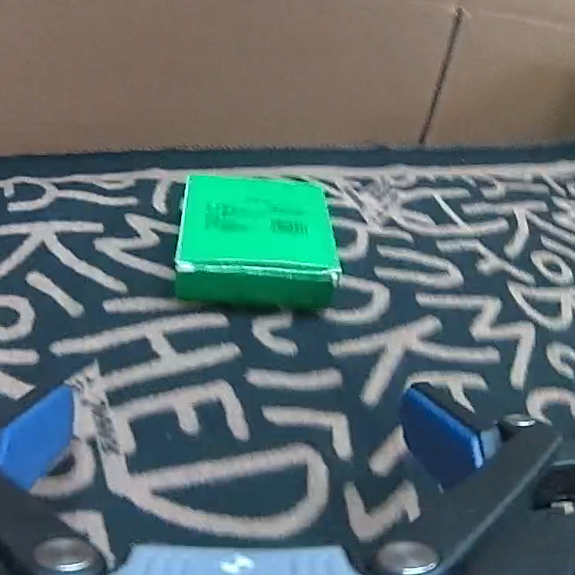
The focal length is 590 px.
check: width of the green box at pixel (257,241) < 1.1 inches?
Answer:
No
